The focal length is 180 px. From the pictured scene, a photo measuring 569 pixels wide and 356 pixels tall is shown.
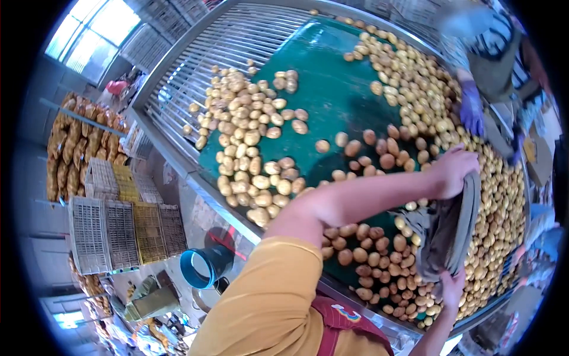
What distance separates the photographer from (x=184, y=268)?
3.572 feet

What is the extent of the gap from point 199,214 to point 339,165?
140.1 centimetres

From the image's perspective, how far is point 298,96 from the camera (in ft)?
1.850

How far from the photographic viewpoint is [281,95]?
0.572m

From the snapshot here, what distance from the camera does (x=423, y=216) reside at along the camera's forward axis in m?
0.421

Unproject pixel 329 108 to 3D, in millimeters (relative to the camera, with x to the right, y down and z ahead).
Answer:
(127, -235, 547)

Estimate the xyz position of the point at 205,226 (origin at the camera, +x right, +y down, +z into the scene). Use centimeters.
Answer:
(-72.9, 38.2, 141.2)

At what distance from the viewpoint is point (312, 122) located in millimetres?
548

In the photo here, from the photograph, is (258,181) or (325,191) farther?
(258,181)

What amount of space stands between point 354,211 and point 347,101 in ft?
1.371

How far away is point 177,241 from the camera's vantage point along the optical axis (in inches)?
55.77

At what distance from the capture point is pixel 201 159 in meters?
0.598

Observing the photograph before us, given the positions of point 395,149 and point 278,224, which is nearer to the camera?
point 278,224

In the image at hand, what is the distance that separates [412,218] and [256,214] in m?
0.449

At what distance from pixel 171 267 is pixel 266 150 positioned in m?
1.906

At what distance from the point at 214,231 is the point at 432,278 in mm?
1498

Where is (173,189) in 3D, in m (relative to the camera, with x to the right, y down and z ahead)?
(-1.282, 0.089, 1.694)

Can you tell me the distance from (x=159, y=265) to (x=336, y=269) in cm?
216.8

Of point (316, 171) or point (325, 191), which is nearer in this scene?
point (325, 191)

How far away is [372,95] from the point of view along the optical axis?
52.6 cm

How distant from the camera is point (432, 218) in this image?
1.332 feet
